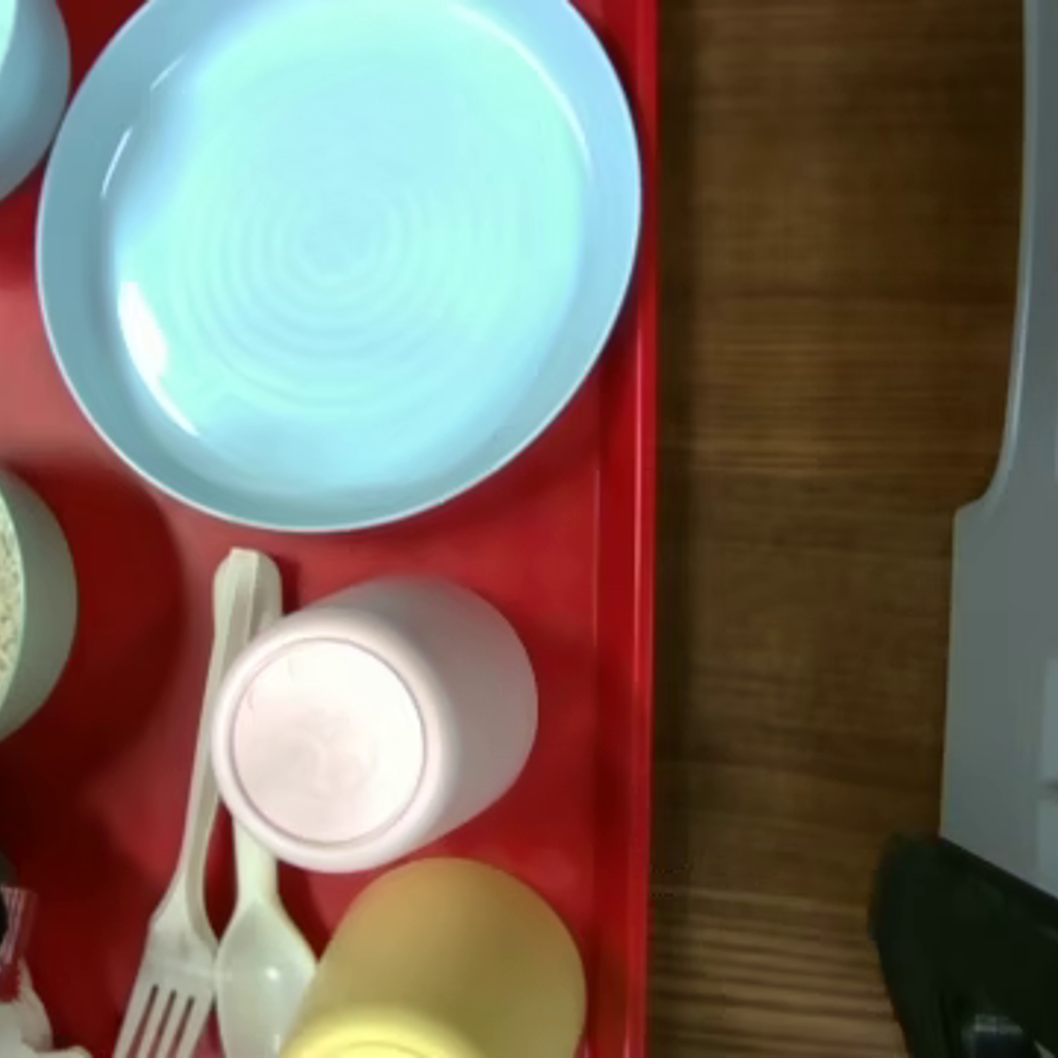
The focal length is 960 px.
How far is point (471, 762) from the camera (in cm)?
21.2
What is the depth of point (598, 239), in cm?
27.5
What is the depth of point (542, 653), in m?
0.279
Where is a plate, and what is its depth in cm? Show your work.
Location: (342, 201)
Opposite edges: (39, 265), (630, 265)
Size in pixels = 630 - 39 = 591 px
True size ~ 18.2 cm
Depth = focal length * true size / size in pixels = 960 * 18.2 / 591 = 29.6 cm
